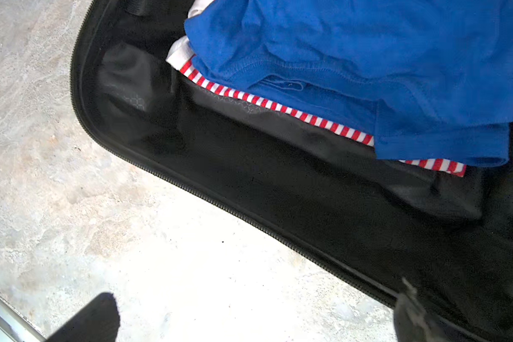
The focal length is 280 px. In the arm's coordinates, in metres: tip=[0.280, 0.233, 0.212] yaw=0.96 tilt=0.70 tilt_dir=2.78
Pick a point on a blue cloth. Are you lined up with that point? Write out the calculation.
Blue cloth: pixel (374, 29)
Where the gripper would land if it went straight down: (285, 242)
Error right in the picture ≈ 0.083 m
Error up in the picture ≈ 0.167 m
Picture right, in the arm's axes = (cos(yaw), sin(yaw)) = (cos(0.96), sin(0.96)) = (0.574, 0.819)
Picture up, in the arm's axes = (-sin(yaw), cos(yaw)) = (-0.819, 0.574)
Move = error right × picture right + error up × picture up = 0.083 × (0.574, 0.819) + 0.167 × (-0.819, 0.574) = (-0.089, 0.164) m
Target = tip + move = (0.280, 0.233) + (-0.089, 0.164) = (0.191, 0.397) m
Length of the move = √((-0.089)² + 0.164²) = 0.187 m
Lined up (within 0.02 m)? 0.187 ≥ 0.02, so no
